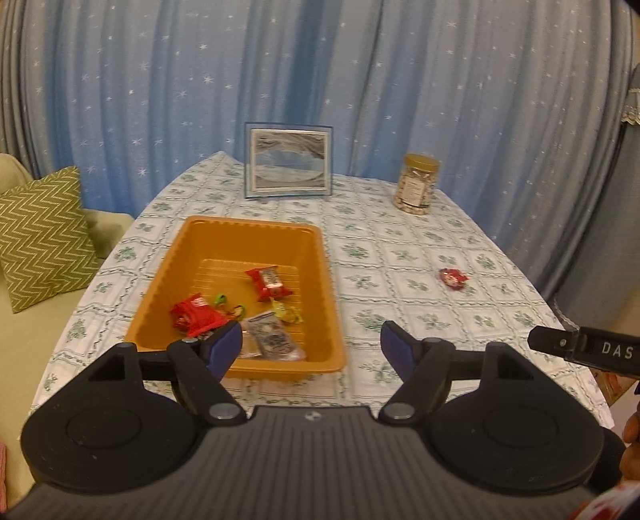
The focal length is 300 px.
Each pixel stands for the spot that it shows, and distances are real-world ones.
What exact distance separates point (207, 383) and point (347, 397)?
0.269 metres

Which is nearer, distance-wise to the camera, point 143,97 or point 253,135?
point 253,135

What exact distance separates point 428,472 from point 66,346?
414 mm

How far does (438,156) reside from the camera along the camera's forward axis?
92.1 cm

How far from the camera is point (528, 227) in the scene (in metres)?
1.171

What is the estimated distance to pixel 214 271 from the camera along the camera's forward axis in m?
0.446

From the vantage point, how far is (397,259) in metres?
0.546

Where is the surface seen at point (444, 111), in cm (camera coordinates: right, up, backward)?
(43.5, 46.7, -83.2)

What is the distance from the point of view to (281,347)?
32.1 centimetres

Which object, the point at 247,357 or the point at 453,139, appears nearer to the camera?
the point at 247,357

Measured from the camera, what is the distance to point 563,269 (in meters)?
1.103

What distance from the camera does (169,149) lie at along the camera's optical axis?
898 millimetres

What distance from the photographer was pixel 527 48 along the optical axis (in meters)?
0.685

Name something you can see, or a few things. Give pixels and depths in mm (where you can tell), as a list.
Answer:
- floral tablecloth (400,320)
- orange tray (192,248): 433 mm
- red packet (269,283): 400 mm
- green zigzag cushion (40,236)
- gold-lidded jar (417,184): 702 mm
- silver packet (269,338): 329 mm

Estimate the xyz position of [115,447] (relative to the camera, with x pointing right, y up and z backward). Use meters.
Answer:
(-0.040, -0.039, -0.040)

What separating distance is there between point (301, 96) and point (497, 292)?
79.7 cm

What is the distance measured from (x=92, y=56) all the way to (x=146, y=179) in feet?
1.811

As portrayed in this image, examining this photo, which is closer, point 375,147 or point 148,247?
point 148,247
